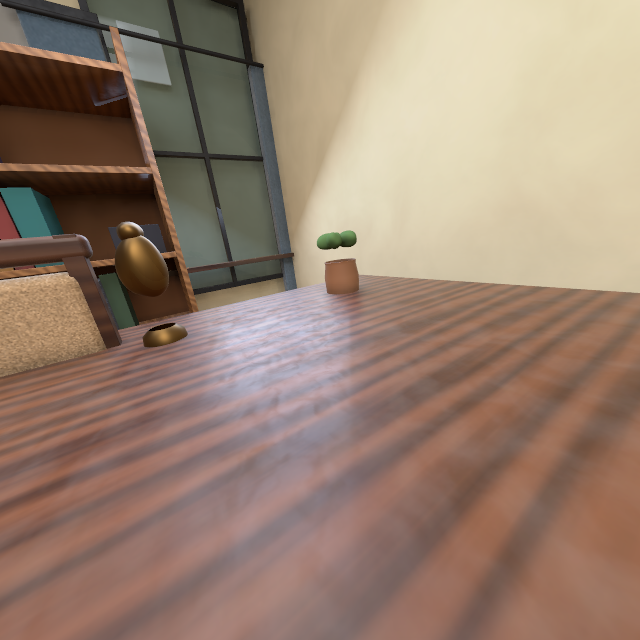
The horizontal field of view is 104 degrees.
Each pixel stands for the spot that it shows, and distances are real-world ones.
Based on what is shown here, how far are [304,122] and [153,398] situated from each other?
6.134ft

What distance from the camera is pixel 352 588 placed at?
12.6 cm

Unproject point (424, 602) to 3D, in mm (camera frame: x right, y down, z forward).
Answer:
(50, 136, 119)

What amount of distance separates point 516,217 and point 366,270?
0.757m

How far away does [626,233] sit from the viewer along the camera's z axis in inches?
24.71

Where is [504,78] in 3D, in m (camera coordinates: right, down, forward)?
(0.557, -0.729, 0.741)

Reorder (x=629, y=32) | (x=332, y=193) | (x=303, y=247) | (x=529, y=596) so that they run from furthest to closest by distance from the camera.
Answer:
(x=303, y=247) > (x=332, y=193) > (x=629, y=32) > (x=529, y=596)

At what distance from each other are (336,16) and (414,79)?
0.630 metres

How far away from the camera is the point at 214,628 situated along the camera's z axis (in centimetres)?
11.9

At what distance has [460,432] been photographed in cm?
21.2

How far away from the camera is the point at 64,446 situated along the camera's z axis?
258mm

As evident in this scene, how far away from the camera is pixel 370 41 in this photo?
106.5cm

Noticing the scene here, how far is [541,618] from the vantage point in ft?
0.359

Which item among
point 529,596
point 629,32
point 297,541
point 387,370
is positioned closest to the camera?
point 529,596

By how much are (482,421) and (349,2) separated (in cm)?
174.9

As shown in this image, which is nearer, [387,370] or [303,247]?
[387,370]

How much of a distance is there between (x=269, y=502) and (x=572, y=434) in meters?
0.241

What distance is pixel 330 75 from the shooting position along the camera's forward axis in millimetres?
1302

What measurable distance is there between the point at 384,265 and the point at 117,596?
136.5 cm

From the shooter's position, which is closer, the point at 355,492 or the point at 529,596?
the point at 529,596

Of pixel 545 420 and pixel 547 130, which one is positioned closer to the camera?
pixel 545 420

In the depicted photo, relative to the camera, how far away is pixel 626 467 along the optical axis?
0.167 m

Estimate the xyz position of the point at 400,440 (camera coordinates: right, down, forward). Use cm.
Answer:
(6.9, 10.4, 21.1)
